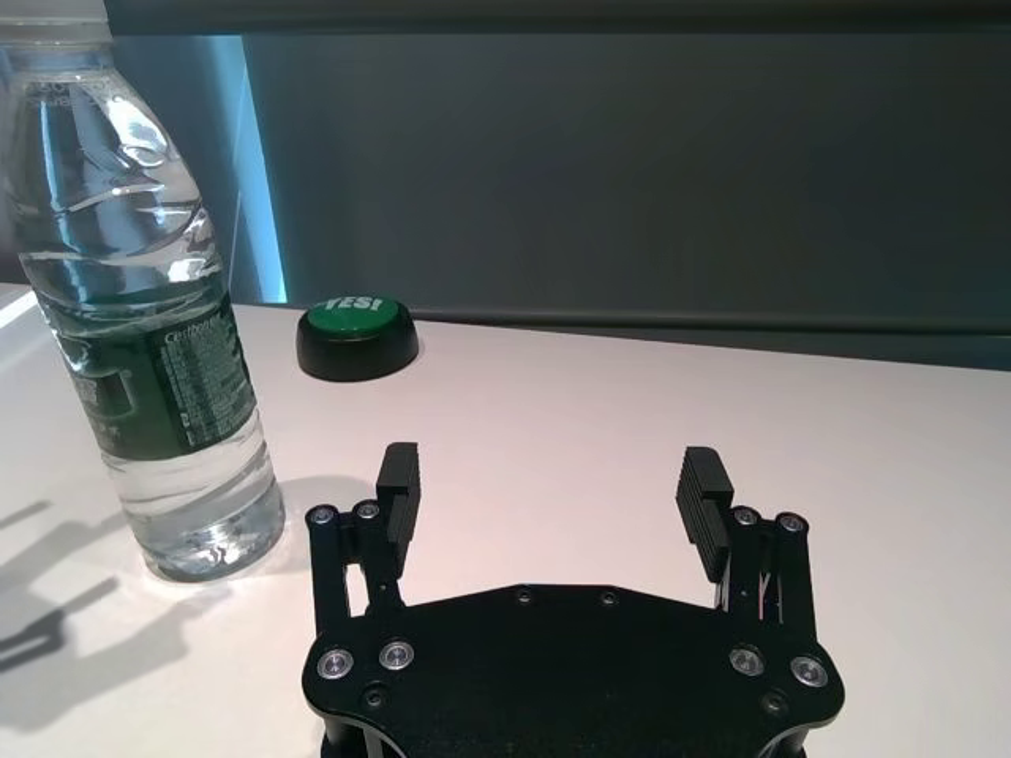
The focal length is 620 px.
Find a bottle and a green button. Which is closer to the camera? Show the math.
Bottle: pixel (114, 236), depth ≈ 19.9 cm
Green button: pixel (353, 316), depth ≈ 43.1 cm
Depths: 19.9 < 43.1
Closer: bottle
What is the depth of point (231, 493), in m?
0.261
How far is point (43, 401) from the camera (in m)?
0.407
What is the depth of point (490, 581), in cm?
27.5
